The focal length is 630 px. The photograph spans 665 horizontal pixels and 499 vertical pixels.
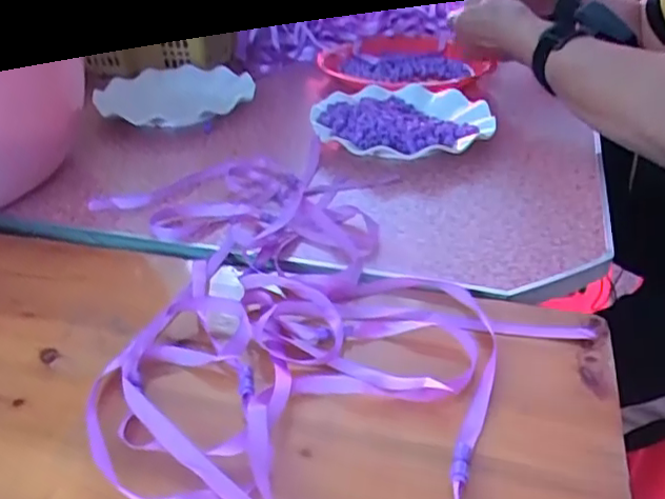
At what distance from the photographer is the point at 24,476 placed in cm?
30.8

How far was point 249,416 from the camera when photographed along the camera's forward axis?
1.021 ft

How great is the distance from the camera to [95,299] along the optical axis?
436 mm

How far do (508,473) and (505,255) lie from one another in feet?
0.650

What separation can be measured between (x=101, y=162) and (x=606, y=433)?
1.698ft

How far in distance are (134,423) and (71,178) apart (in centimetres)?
35.5

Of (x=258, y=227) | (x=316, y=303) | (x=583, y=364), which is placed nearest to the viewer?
(x=583, y=364)

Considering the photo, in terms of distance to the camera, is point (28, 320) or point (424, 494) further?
point (28, 320)

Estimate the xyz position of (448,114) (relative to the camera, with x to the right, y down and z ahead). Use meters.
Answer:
(0.129, -0.150, 0.696)

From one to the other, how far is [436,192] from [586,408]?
10.79 inches

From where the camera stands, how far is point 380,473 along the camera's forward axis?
0.989 feet

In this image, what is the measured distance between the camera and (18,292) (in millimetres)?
446

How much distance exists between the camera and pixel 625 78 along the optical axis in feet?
1.975

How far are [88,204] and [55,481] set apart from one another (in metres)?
0.298

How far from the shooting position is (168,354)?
372mm

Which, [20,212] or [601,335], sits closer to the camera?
[601,335]

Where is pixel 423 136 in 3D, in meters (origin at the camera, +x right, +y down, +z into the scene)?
(0.088, -0.110, 0.608)

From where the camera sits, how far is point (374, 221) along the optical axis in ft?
1.651

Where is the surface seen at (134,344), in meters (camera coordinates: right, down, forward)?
(-0.120, 0.058, 0.379)

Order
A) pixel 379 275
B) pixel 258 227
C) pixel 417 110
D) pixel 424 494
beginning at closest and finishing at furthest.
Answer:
pixel 424 494, pixel 379 275, pixel 258 227, pixel 417 110

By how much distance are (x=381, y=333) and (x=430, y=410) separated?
6.6 centimetres

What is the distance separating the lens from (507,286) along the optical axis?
1.408 feet

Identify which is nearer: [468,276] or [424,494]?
[424,494]
